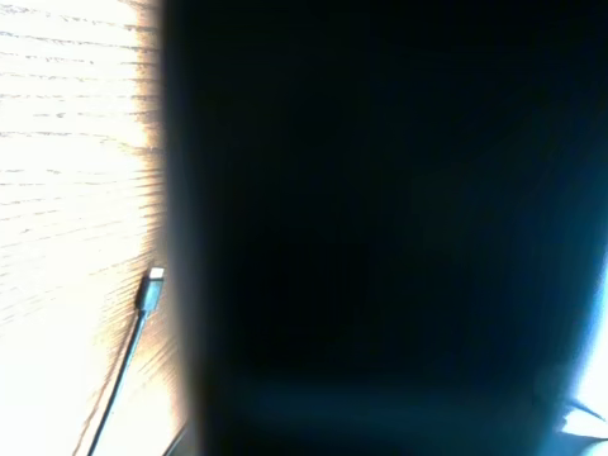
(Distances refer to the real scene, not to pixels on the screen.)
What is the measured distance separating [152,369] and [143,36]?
0.782 ft

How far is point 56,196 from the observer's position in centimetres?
15.1

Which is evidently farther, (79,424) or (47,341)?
(79,424)

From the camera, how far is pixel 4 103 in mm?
118

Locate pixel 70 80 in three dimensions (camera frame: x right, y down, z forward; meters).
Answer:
(-0.079, -0.050, 0.135)

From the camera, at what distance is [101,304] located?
0.681ft

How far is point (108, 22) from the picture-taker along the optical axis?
0.14 meters

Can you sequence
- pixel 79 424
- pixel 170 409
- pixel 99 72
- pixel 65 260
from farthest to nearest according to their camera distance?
pixel 170 409, pixel 79 424, pixel 65 260, pixel 99 72

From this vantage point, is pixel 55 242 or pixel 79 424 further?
pixel 79 424

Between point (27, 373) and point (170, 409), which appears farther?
point (170, 409)

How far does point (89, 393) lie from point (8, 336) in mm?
93

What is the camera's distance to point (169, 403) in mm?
373

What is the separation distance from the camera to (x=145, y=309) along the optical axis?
0.824ft

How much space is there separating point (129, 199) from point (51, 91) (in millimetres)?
70

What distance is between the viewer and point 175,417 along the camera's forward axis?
406 millimetres

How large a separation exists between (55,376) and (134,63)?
15.3 centimetres

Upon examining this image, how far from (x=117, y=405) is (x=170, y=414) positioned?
0.13 metres

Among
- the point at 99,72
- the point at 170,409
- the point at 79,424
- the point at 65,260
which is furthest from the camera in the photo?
the point at 170,409

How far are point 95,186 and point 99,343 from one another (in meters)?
0.10

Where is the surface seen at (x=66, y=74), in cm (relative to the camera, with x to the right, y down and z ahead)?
(-7.9, -5.1, 13.3)

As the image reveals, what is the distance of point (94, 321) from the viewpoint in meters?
0.21

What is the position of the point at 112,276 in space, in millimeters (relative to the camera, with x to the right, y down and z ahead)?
(-98, 25, 206)

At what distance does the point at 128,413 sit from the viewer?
298 mm
